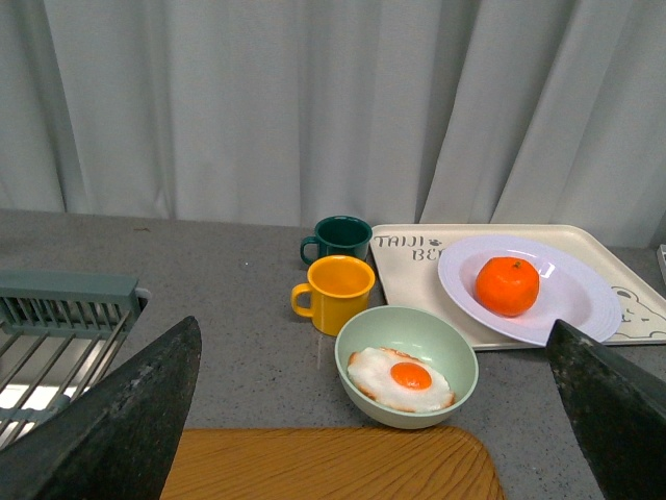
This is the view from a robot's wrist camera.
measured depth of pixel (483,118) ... 58.5 centimetres
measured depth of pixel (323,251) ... 54.0 centimetres
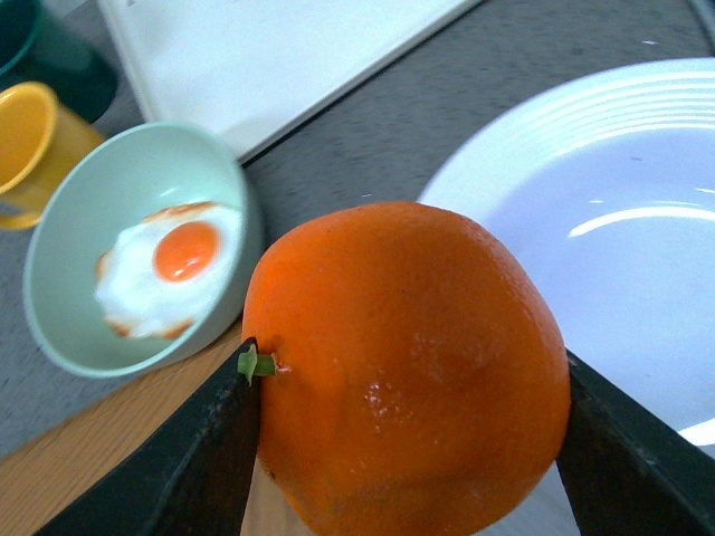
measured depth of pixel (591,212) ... 20.7 centimetres
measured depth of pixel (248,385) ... 8.2 centimetres
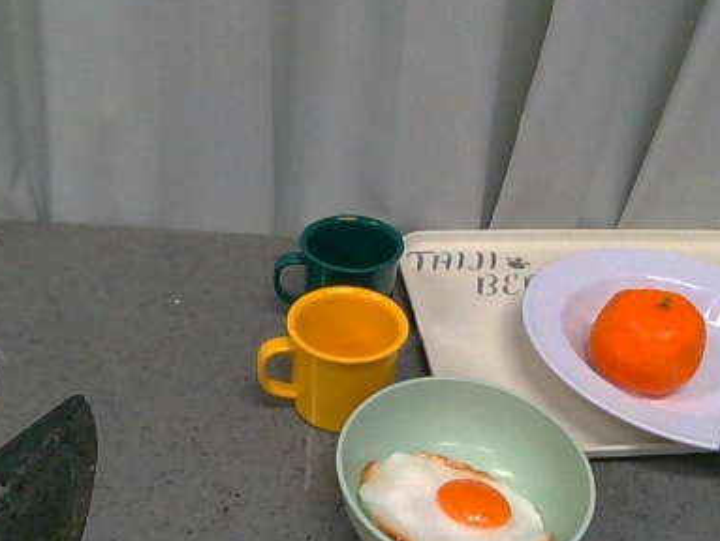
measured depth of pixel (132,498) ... 42.8 centimetres
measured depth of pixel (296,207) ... 68.8 centimetres
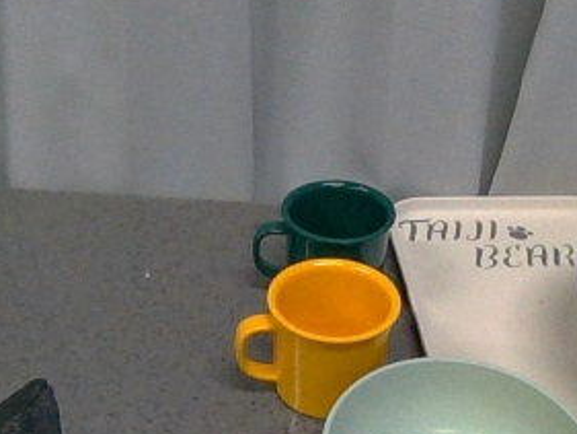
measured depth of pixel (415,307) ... 57.1 centimetres
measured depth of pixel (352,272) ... 49.6 centimetres
